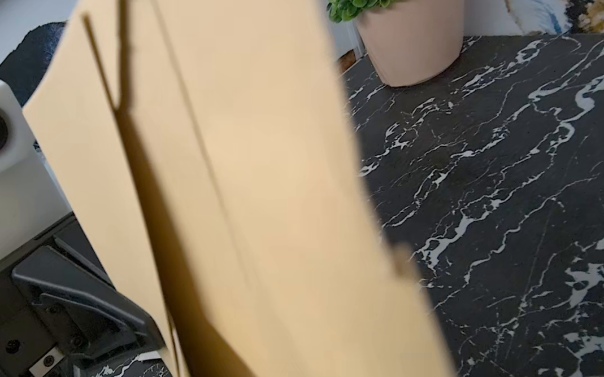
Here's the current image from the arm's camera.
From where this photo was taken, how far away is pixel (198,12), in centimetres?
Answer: 5.3cm
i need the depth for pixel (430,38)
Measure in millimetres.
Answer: 556mm
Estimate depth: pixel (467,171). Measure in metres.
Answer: 0.444m
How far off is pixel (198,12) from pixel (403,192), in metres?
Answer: 0.423m
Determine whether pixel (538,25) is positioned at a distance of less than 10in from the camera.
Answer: No
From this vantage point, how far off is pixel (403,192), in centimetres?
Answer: 45.8cm
